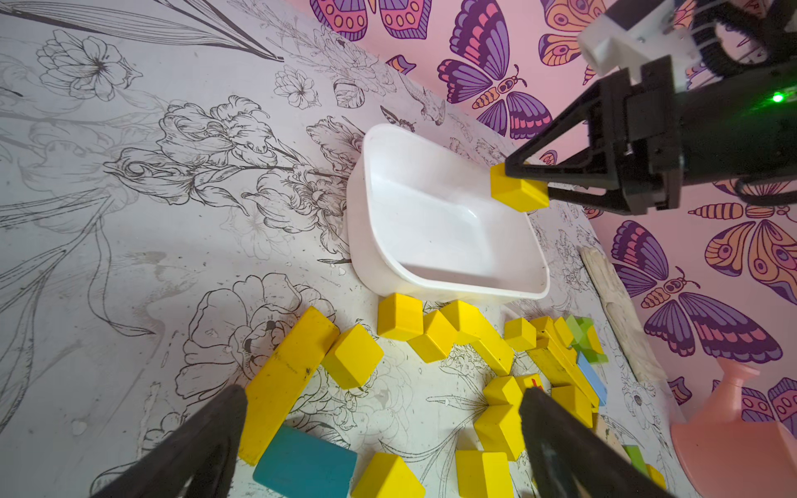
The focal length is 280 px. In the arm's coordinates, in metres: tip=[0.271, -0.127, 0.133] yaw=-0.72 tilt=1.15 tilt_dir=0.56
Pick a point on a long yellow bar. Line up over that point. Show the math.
Long yellow bar: at (285, 379)
Spot straight below the gripper: (286, 422)
Error right in the picture ≈ -0.008 m
Error up in the picture ≈ 0.022 m
Picture right, in the arm's axes = (cos(yaw), sin(yaw)) = (cos(-0.72), sin(-0.72)) = (0.752, -0.659)
Picture up, in the arm's axes = (-sin(yaw), cos(yaw)) = (0.659, 0.752)
Move = error right * picture right + error up * picture up = -0.008 * (0.752, -0.659) + 0.022 * (0.659, 0.752) = (0.008, 0.022) m
Goal = tip + move = (0.271, -0.127) + (0.008, 0.022) = (0.279, -0.105) m
Length of the move = sqrt(0.008^2 + 0.022^2) = 0.023 m
Lined up to begin with (within 0.02 m)? 0.023 >= 0.02, so no
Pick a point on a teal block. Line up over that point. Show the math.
Teal block: at (305, 466)
Spot straight below the gripper: (286, 422)
Error right in the picture ≈ 0.011 m
Error up in the picture ≈ -0.020 m
Picture right, in the arm's axes = (cos(yaw), sin(yaw)) = (cos(-0.72), sin(-0.72)) = (0.752, -0.659)
Picture up, in the arm's axes = (-sin(yaw), cos(yaw)) = (0.659, 0.752)
Move = error right * picture right + error up * picture up = 0.011 * (0.752, -0.659) + (-0.020) * (0.659, 0.752) = (-0.005, -0.022) m
Goal = tip + move = (0.271, -0.127) + (-0.005, -0.022) = (0.266, -0.149) m
Length of the move = sqrt((-0.005)^2 + (-0.022)^2) = 0.023 m
Lined up to begin with (within 0.02 m)? 0.023 >= 0.02, so no
